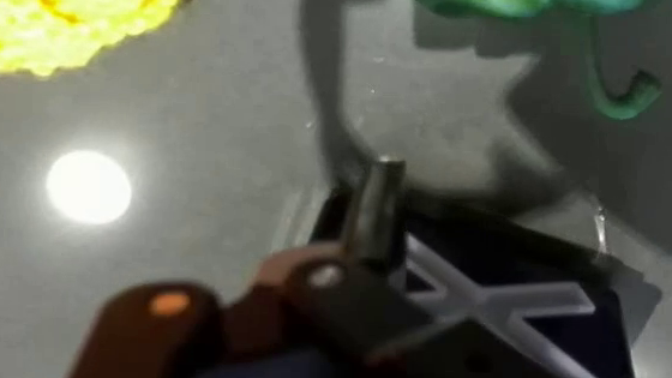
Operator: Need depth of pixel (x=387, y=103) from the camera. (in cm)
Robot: about 26cm
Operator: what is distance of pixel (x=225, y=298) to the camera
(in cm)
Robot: about 30cm
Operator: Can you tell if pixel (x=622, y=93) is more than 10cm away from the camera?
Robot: yes
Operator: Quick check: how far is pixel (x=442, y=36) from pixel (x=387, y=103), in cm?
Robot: about 3cm
